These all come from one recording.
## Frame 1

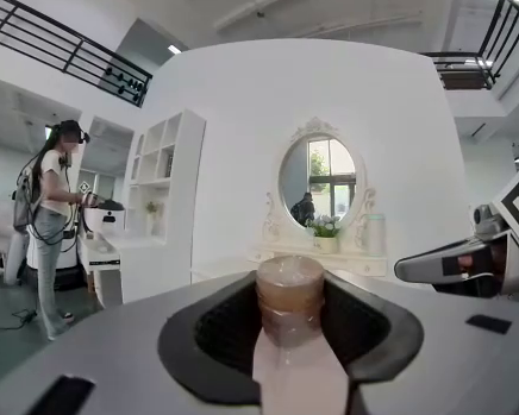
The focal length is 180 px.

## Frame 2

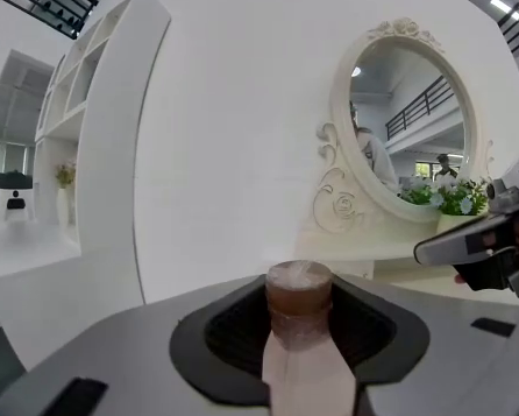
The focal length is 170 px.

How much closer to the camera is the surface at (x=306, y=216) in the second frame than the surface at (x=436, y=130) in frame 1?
14.1 centimetres

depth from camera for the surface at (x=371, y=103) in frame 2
39.8 centimetres

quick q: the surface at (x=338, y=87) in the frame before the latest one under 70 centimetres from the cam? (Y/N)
N

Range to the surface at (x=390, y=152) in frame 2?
40.1 centimetres

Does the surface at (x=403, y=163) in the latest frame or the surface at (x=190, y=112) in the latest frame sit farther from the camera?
The surface at (x=190, y=112) in the latest frame

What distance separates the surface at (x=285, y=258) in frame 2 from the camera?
51.9 centimetres

